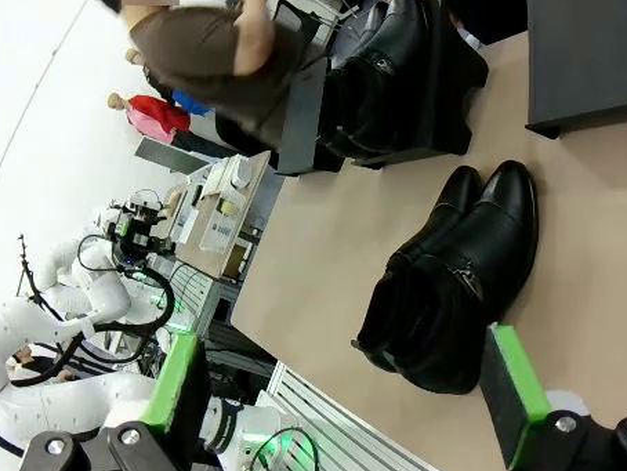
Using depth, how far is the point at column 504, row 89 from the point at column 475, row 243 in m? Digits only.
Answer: 0.280
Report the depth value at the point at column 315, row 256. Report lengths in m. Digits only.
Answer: 0.980
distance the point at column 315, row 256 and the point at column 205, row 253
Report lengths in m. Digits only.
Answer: 1.384
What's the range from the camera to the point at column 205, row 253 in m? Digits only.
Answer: 2.270
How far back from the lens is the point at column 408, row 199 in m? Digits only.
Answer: 0.767
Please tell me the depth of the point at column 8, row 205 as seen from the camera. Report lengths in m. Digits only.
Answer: 4.477
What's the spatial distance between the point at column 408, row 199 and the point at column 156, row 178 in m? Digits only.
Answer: 5.001
